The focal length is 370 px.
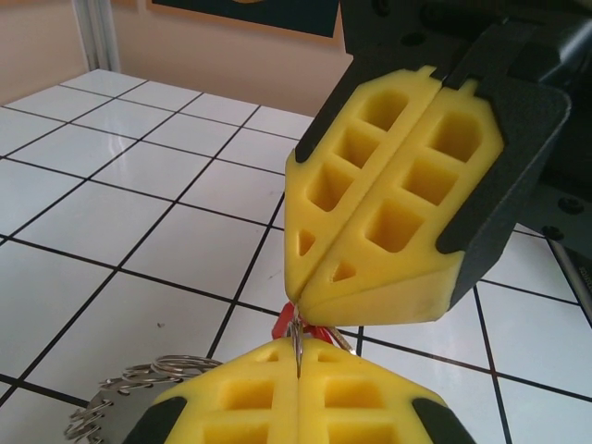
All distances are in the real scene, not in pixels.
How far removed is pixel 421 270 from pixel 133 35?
73.3cm

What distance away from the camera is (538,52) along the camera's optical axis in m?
0.08

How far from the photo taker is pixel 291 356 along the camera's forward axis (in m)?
0.08

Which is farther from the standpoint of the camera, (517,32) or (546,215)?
(546,215)

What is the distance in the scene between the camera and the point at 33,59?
547mm

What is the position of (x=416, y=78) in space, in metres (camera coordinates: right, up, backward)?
(0.030, 0.035, -0.088)

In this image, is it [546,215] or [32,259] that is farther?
[32,259]

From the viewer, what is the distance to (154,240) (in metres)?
0.33

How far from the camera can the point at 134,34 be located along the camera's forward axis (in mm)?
641

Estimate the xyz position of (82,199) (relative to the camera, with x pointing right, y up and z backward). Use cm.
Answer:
(-20.7, 2.4, -35.6)

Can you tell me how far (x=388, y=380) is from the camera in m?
0.07

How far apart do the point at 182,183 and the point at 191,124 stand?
6.00 inches

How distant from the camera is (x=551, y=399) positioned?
256 millimetres

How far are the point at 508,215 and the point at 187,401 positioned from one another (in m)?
0.08

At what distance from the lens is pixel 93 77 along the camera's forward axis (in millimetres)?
599

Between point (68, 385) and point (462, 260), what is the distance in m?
0.24

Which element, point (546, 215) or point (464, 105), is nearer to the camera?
point (464, 105)
